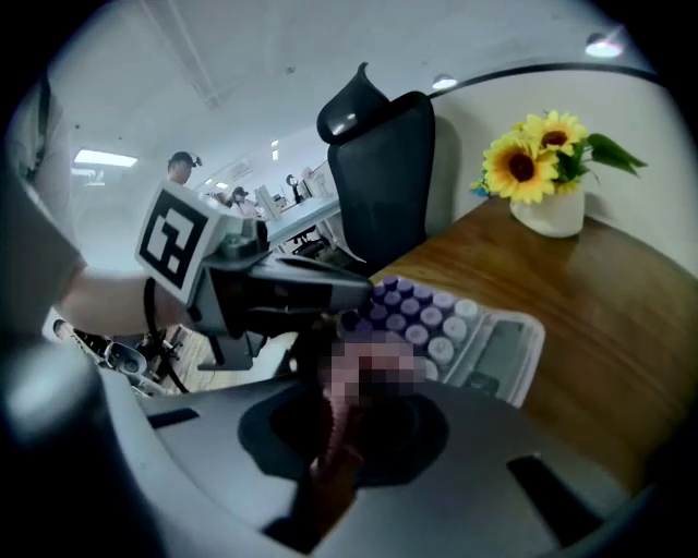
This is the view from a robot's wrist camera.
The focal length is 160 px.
(1) The spot at pixel (377, 293) or the calculator at (459, 334), farther from camera?
Solution: The spot at pixel (377, 293)
(2) Is the spot at pixel (315, 249) nearer to the point the photo was taken from than the spot at pixel (364, 203)? (yes/no)
Solution: No
(3) Depth-wise, the spot at pixel (430, 308) or the spot at pixel (409, 138): which comes first?
Solution: The spot at pixel (430, 308)
(4) Give the depth of the spot at pixel (430, 210) relative to the camera.
Solution: 51.2 centimeters
